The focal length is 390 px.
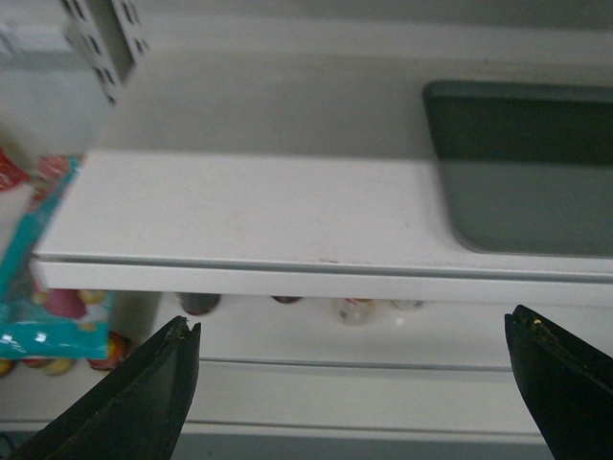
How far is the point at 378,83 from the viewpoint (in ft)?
1.615

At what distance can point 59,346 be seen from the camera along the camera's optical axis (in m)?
0.495

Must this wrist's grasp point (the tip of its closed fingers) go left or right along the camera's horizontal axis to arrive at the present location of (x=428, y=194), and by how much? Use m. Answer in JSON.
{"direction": "right", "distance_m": 0.101}

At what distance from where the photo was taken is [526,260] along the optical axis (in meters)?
0.338

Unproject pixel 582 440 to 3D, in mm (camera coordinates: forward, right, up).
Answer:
(77, 53, -41)

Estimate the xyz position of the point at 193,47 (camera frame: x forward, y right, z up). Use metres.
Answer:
(0.515, -0.165, 0.256)

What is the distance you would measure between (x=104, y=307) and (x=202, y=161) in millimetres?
273

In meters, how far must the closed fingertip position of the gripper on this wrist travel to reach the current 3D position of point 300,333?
0.515

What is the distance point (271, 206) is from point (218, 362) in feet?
1.040

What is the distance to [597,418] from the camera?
7.3cm

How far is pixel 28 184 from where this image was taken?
689 mm

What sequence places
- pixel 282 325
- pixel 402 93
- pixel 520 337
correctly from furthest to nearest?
pixel 282 325 → pixel 402 93 → pixel 520 337

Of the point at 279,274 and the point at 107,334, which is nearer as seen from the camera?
the point at 279,274

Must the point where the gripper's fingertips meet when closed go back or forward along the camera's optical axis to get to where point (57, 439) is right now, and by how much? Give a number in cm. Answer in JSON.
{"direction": "back", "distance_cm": 3.8}

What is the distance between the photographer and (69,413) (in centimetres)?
6.8

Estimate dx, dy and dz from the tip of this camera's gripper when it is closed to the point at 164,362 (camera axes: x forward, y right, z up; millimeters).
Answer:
(-18, -41, -4)

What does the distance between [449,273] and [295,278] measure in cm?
13.2

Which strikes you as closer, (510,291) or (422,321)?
(510,291)

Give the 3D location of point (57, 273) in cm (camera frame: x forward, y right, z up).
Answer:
(32.8, -22.2, -3.0)

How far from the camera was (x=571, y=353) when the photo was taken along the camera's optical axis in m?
0.079

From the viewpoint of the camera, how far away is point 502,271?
0.331m

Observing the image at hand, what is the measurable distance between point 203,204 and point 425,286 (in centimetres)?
21.6

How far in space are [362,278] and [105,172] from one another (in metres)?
0.281

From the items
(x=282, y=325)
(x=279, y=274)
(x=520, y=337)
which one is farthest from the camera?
(x=282, y=325)

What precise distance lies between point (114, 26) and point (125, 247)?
0.351 meters

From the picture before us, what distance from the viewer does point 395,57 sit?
516 millimetres

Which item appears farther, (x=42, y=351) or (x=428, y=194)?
(x=42, y=351)
